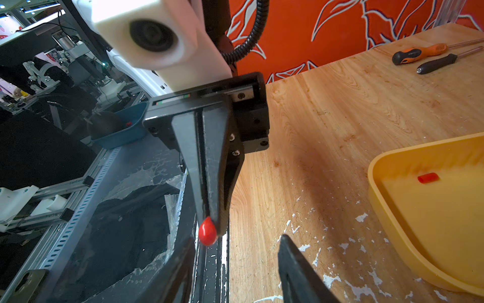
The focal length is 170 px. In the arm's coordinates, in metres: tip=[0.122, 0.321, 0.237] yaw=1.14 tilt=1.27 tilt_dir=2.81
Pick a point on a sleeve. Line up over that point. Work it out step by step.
Sleeve: pixel (207, 234)
Going straight down, the gripper lands at: (281, 298)
Offset right in the image ~ -0.016 m
Offset up in the image ~ 0.004 m
Image right, in the arm's axes = (cos(yaw), sin(yaw)) = (cos(1.14), sin(1.14)) = (0.418, 0.909)
Image up, in the arm's axes = (-sin(yaw), cos(yaw)) = (-0.909, 0.418)
Move = offset right * image right + offset up * image up = -0.016 * (0.418, 0.909) + 0.004 * (-0.909, 0.418) = (-0.010, -0.013) m
Target = tip + move = (0.122, 0.321) + (-0.010, -0.013) = (0.112, 0.308) m
Length of the move = sqrt((-0.010)**2 + (-0.013)**2) = 0.016 m
Lined up to begin with (within 0.02 m)? 0.016 < 0.02, so yes
